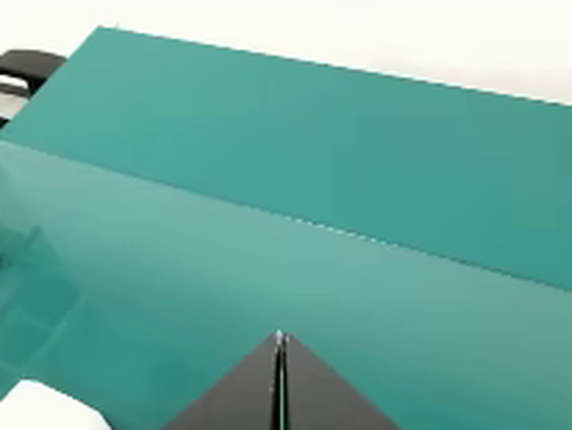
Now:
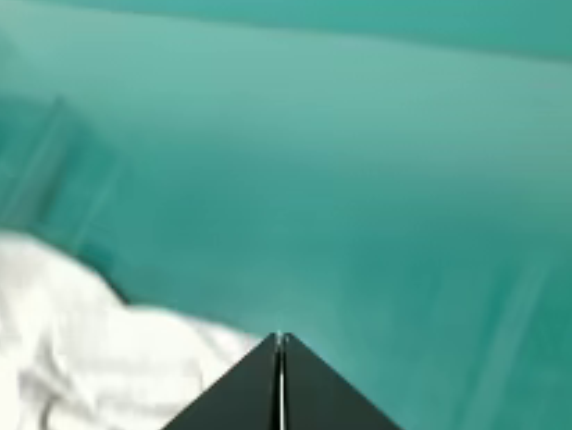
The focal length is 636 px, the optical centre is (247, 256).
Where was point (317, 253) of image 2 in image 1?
hidden
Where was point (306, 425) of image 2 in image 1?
on the gripper
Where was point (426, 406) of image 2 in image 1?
out of view
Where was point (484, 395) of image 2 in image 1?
out of view
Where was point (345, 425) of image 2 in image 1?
on the gripper
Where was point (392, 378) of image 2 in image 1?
out of view
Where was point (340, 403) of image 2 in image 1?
on the gripper
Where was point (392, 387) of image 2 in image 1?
out of view
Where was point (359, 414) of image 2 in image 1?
on the gripper
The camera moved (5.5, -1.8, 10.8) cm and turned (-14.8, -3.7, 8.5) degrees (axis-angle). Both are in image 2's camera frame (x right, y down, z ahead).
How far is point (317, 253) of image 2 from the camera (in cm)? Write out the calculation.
Match in image 1: hidden, so can't triangulate
Depth by eye ≈ 61.4 cm
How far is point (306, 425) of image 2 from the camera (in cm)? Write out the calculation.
Match in image 1: it moves with the camera, so can't triangulate
Depth by eye ≈ 13.1 cm
